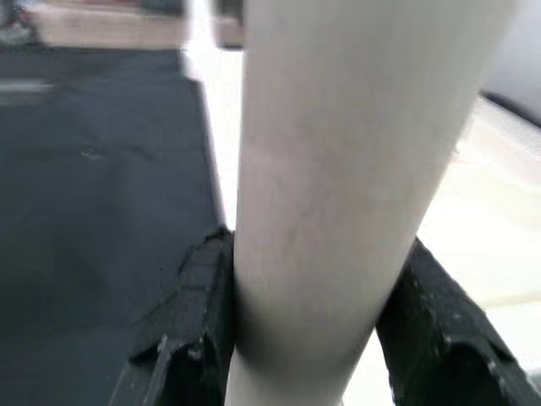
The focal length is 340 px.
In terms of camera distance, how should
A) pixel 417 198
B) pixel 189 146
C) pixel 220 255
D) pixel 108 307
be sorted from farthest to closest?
pixel 189 146 → pixel 108 307 → pixel 220 255 → pixel 417 198

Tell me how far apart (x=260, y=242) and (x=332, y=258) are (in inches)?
0.52

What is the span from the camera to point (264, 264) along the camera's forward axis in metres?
0.063

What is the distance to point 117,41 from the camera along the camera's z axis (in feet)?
2.685

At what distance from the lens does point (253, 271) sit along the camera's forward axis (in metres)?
0.065

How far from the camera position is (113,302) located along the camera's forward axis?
0.612ft

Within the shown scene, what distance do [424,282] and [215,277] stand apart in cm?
4.2

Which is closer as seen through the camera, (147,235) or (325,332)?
(325,332)

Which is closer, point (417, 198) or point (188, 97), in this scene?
point (417, 198)

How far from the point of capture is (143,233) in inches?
9.03

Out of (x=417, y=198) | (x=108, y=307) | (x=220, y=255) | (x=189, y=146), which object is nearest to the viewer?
(x=417, y=198)

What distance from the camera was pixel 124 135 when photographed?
33.3 cm

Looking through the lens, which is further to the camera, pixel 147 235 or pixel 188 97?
pixel 188 97

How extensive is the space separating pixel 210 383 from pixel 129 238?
183 mm

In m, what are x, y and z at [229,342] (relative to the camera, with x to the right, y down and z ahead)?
(-0.009, 0.031, 0.074)

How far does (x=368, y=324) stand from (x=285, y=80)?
0.053 meters

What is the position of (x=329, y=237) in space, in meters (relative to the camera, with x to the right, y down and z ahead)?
(0.009, 0.006, 0.056)

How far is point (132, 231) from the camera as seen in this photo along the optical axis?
0.755 ft

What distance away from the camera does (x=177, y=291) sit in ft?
0.219

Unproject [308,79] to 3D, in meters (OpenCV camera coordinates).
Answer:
(0.005, -0.017, 0.049)

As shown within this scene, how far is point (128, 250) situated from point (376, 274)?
0.191m

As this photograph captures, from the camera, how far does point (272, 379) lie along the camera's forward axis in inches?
3.03

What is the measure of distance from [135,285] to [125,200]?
3.24 inches
